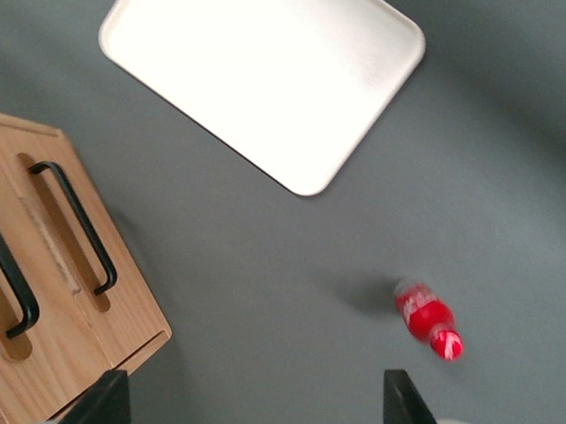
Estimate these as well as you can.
- the surface at column 274, row 28 depth: 59.2 centimetres
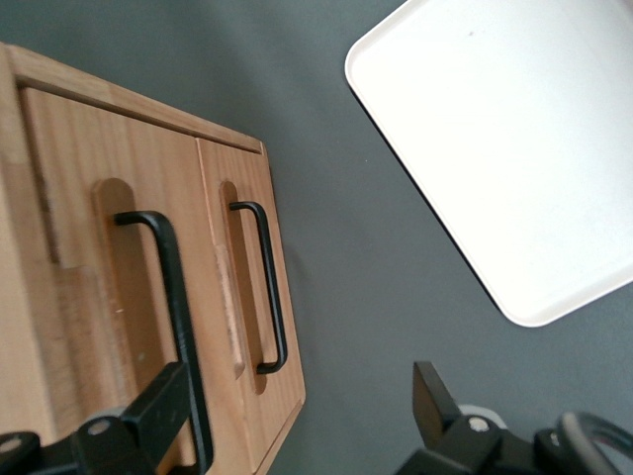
- the surface at column 362, row 330 depth: 48.3 centimetres
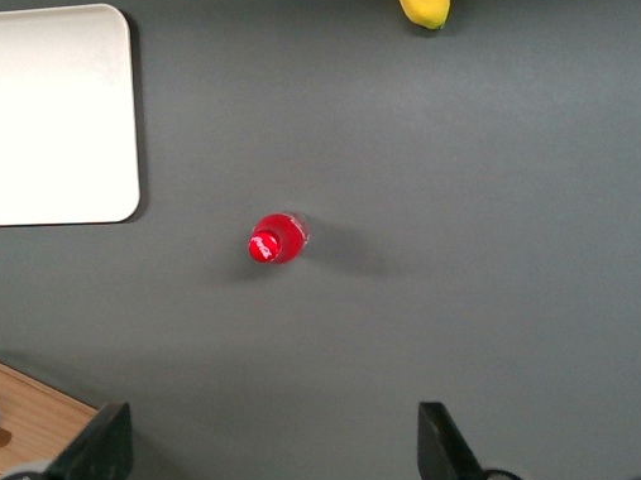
- the surface at column 331, row 181 depth: 60.2 centimetres
